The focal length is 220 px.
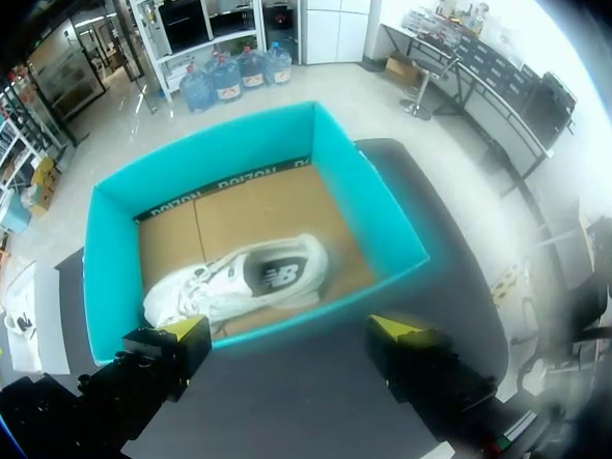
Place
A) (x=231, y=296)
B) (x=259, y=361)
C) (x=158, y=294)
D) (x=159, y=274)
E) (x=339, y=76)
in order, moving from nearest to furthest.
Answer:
(x=231, y=296), (x=158, y=294), (x=259, y=361), (x=159, y=274), (x=339, y=76)

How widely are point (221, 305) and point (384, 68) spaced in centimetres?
317.4

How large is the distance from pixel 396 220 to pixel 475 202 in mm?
1797

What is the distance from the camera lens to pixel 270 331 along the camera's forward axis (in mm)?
171

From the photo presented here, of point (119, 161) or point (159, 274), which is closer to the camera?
point (159, 274)

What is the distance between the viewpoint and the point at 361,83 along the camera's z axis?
2.03m

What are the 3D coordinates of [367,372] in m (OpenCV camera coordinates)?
(0.102, 0.224, 0.283)

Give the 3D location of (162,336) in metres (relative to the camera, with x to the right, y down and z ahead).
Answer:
(-0.054, 0.040, 0.063)

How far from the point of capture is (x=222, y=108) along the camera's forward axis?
5.704 feet

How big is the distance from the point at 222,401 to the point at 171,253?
0.904 feet

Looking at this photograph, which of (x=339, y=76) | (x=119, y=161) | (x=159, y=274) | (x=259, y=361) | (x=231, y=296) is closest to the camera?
(x=231, y=296)

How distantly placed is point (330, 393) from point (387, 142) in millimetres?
550

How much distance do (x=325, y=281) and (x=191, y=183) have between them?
29.2 cm

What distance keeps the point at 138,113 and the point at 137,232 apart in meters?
2.68

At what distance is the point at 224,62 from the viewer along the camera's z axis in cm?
147.4

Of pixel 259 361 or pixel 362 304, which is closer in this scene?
pixel 259 361

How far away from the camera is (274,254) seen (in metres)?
0.27

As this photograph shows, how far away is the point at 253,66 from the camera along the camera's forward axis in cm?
164.2

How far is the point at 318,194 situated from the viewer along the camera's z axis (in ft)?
1.34

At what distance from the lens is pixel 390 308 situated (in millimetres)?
329

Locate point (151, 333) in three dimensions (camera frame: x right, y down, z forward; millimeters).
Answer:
(-58, 39, 61)

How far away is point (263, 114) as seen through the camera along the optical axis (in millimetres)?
297

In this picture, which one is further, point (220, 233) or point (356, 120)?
point (356, 120)
